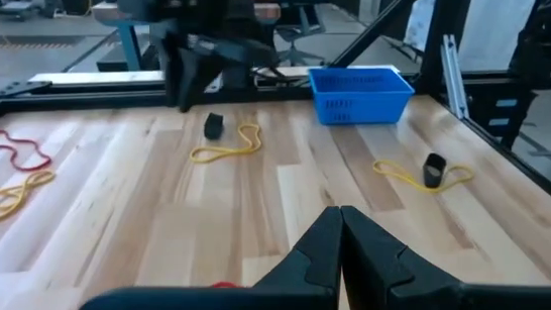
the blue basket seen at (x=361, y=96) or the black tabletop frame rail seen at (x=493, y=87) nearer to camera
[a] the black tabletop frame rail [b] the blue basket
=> b
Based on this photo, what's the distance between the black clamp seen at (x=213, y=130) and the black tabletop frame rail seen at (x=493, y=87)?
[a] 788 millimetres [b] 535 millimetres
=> b
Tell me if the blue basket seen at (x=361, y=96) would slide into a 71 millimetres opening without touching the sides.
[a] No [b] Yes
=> a
